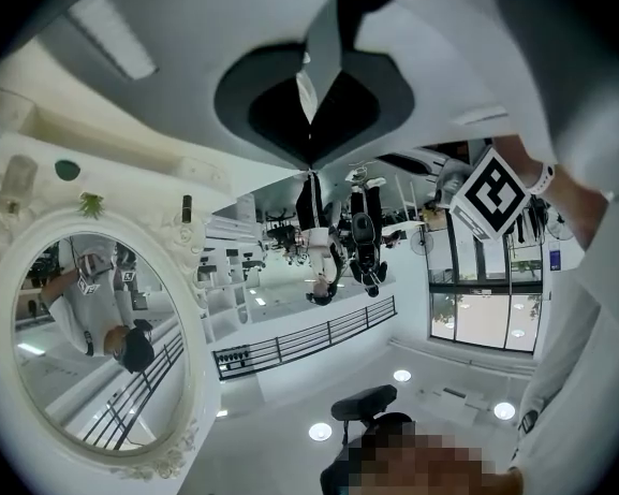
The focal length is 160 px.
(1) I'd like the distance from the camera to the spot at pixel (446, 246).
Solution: 3.93m.
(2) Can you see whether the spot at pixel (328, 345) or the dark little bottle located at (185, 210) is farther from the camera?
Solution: The spot at pixel (328, 345).
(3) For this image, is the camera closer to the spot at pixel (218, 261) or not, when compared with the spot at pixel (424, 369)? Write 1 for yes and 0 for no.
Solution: 1
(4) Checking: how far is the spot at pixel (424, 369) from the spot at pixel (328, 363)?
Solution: 3.13m.
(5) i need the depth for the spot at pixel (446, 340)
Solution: 3.94m.
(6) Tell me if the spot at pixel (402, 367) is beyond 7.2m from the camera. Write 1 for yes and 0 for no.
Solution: 0
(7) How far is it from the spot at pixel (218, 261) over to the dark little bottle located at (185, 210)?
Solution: 2.05m.
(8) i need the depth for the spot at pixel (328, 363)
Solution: 4.24m.
